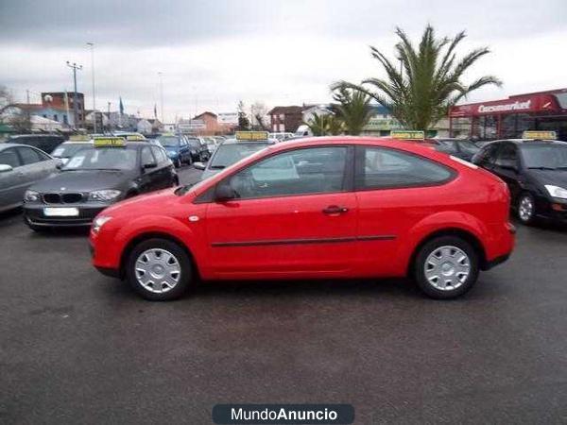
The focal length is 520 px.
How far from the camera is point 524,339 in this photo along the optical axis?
13.4 feet

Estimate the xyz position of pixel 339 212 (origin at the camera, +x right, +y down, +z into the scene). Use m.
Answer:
(0.52, 0.00, 4.81)

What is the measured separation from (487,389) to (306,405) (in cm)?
117

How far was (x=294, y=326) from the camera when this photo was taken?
4.38 m

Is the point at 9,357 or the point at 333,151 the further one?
the point at 333,151

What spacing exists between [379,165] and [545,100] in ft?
62.0

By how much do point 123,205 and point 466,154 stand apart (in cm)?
1640

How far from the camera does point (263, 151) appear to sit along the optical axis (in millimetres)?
5082

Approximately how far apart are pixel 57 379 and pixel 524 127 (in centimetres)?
2240

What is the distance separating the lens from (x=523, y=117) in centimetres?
2212

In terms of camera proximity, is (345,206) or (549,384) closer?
(549,384)

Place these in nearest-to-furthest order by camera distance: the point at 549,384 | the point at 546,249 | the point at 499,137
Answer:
1. the point at 549,384
2. the point at 546,249
3. the point at 499,137

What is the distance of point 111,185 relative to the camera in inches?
326

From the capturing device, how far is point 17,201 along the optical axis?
33.2 ft

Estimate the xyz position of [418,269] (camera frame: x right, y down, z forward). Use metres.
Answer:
(1.28, 0.55, 4.94)

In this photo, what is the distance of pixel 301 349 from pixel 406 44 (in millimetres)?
13698

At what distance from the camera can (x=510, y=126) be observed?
2305 cm

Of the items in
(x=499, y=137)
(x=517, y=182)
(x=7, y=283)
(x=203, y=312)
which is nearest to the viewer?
(x=203, y=312)

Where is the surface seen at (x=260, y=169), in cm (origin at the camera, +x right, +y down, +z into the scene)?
(-22, -41, 500)

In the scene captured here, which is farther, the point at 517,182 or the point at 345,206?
the point at 517,182

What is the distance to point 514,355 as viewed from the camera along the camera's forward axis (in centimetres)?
378

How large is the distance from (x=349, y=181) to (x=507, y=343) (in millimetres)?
1939

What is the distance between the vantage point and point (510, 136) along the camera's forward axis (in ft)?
75.4
